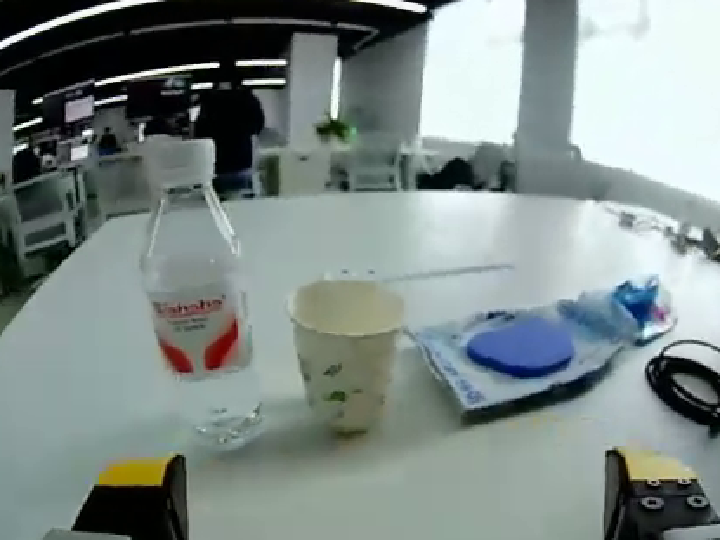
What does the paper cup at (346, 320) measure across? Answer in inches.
Around 2.1 in

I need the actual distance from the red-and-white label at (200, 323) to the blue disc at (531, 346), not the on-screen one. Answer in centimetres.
Around 26.7 cm

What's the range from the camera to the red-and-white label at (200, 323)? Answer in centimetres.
Around 15.9 cm

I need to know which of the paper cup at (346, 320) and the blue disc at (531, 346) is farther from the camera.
The blue disc

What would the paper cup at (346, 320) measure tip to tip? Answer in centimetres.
Around 9.8 cm

